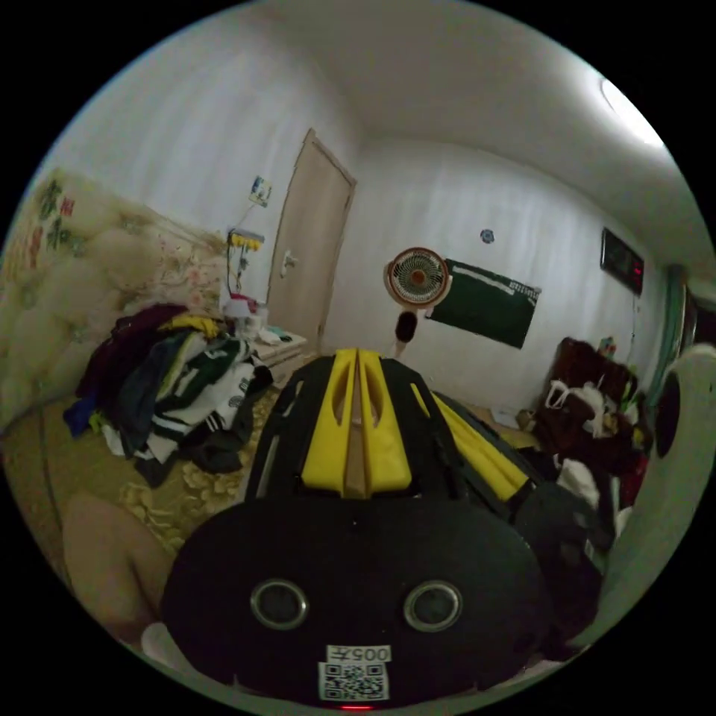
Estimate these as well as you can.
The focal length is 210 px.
Is pixel (375, 302) nearer the camera than pixel (392, 284), or is it the reverse? Answer: Pixel (392, 284) is nearer the lens.
Distance of pixel (473, 335) from the lens? Answer: The camera is 2.98 metres from pixel (473, 335).
Can you estimate how far pixel (473, 335) is from pixel (381, 224)? Answer: Around 2.27 metres.
what is distance of pixel (381, 224) to the camera Answer: Looks like 2.94 metres.
how far between pixel (523, 423) and pixel (375, 302) Answer: Around 3.14 metres, point to point.
Is the gap between the camera and pixel (427, 240) smaller than 5.4 metres? Answer: yes
